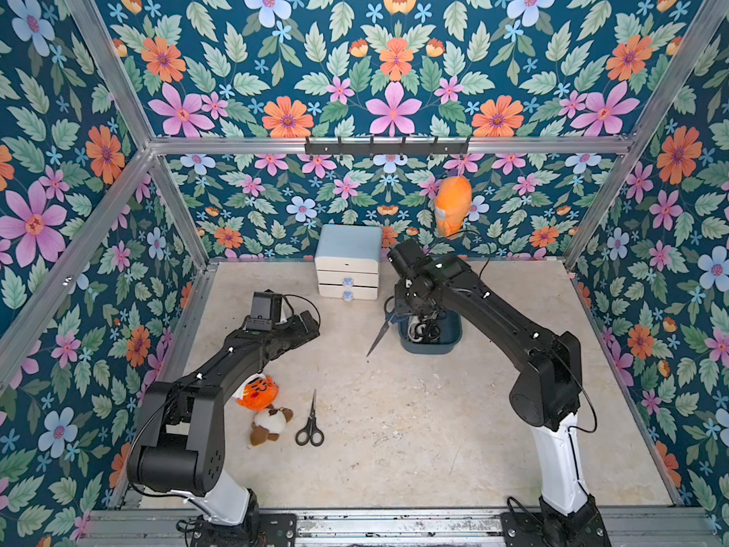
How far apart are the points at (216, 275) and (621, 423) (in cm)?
116.5
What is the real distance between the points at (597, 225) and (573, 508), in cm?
81.2
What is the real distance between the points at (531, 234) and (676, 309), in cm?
44.6
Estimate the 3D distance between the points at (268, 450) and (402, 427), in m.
0.307
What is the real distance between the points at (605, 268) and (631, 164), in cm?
28.4
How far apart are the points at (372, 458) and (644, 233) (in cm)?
85.0
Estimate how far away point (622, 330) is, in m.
1.023
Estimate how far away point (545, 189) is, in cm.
107.3
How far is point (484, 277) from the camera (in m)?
1.191
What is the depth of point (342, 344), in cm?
104.2
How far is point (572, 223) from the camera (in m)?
1.167
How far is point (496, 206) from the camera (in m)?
1.120
